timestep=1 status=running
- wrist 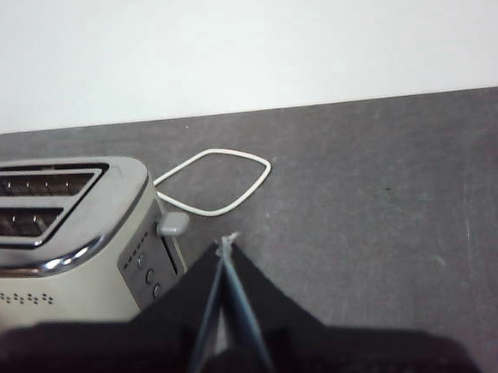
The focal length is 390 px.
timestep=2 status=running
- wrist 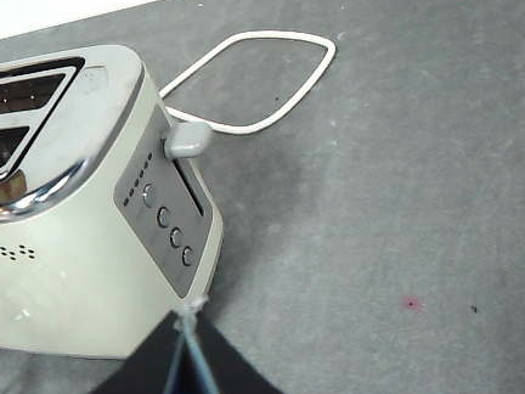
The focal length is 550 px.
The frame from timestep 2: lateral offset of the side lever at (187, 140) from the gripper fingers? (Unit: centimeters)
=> 0.4 centimeters to the left
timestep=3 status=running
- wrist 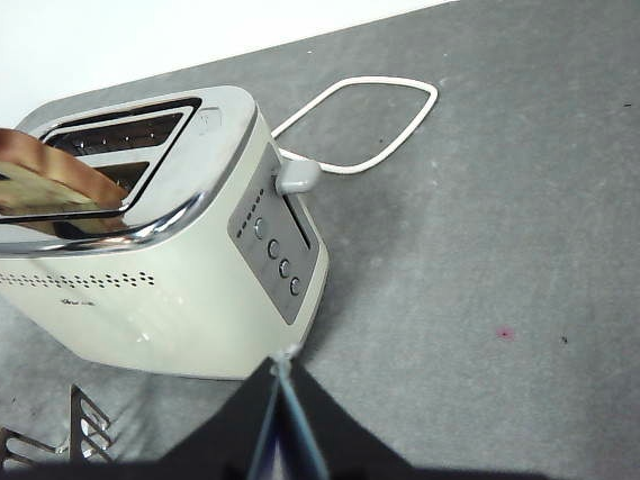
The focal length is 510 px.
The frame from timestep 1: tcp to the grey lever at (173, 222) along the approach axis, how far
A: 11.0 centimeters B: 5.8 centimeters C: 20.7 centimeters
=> C
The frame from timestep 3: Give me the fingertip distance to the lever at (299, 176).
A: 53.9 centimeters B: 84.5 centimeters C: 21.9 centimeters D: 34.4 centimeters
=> C
